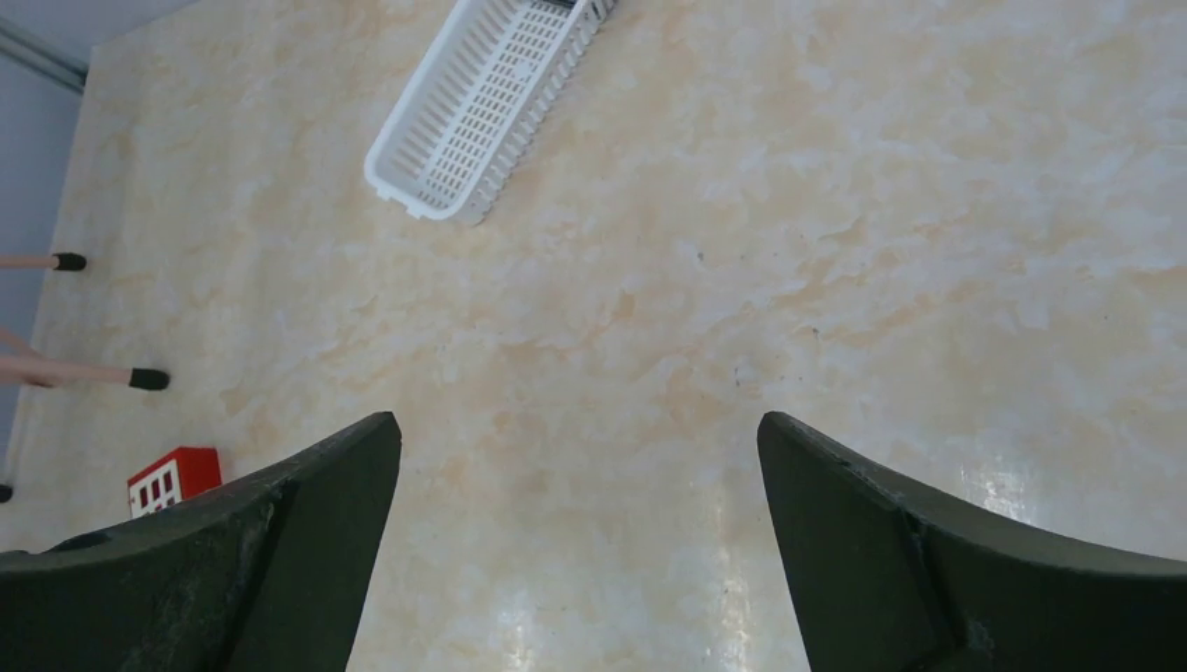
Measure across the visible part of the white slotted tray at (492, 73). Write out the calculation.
Physical size ~ 10.4 cm
Opposite edges: (425, 54), (540, 124)
Apparent size = sqrt((540 - 425)**2 + (124 - 54)**2) = 135 px
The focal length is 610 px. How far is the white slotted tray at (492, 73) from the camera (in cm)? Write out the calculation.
Distance = focal length * physical size / apparent size = 610 * 10.4 / 135 = 47.0 cm
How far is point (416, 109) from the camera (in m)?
0.459
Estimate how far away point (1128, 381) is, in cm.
28.5
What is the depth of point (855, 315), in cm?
33.8
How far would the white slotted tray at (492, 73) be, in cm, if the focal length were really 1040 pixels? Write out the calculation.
Distance = focal length * physical size / apparent size = 1040 * 10.4 / 135 = 80.1 cm
